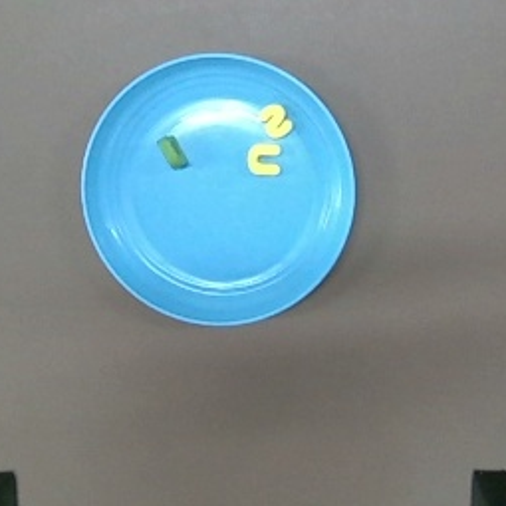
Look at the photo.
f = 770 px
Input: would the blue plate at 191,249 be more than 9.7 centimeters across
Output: yes
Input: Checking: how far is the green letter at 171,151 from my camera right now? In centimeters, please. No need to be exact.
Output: 56 centimeters
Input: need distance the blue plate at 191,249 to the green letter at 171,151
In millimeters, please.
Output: 74 millimeters
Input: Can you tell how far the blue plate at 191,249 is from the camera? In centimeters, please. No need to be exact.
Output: 57 centimeters
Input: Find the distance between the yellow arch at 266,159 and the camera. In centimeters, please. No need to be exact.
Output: 56 centimeters
